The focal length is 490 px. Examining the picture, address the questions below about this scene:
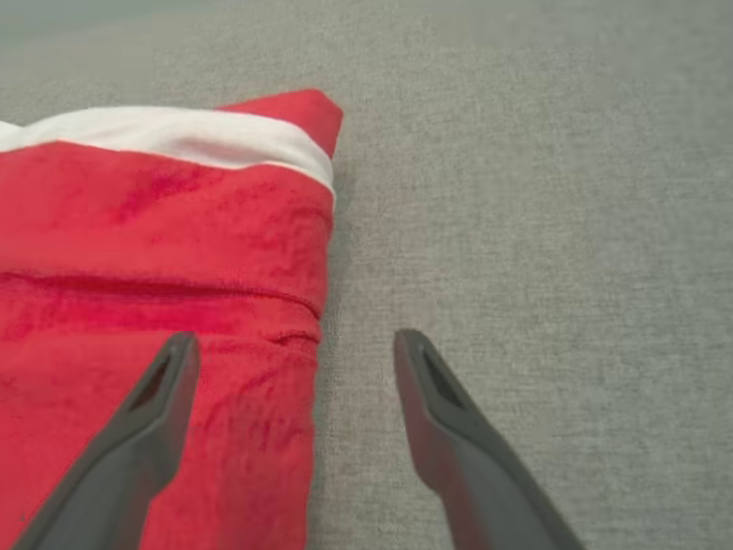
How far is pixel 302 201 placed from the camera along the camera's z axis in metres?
0.149

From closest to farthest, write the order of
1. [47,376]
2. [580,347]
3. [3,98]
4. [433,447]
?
[433,447] < [47,376] < [580,347] < [3,98]

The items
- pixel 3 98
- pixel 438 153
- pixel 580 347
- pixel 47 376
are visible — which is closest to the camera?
pixel 47 376

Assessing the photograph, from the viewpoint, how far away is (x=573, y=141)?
20.5 cm

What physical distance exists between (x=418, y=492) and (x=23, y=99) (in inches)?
11.78

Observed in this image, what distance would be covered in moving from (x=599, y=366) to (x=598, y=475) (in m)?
0.032

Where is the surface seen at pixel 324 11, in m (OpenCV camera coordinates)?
(-0.024, -0.144, 0.274)

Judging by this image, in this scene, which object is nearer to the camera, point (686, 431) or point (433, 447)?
point (433, 447)

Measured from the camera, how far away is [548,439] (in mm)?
147

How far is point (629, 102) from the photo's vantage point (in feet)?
0.705

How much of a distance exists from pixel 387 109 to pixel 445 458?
173mm

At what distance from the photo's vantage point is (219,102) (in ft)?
0.764

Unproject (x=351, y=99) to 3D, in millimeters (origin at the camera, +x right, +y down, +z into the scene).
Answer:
(-8, -79, 228)

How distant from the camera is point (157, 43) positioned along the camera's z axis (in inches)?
10.95

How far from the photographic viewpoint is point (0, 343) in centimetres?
13.5

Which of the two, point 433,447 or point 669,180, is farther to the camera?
point 669,180

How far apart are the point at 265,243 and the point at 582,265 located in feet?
0.346

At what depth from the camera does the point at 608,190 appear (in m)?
0.192

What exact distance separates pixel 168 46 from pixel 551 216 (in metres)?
0.227

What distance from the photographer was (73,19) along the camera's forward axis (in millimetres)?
547

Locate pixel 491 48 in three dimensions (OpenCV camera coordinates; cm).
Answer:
(5.5, -10.2, 23.9)

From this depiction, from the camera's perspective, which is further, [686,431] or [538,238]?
[538,238]

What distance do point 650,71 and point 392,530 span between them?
0.681 ft
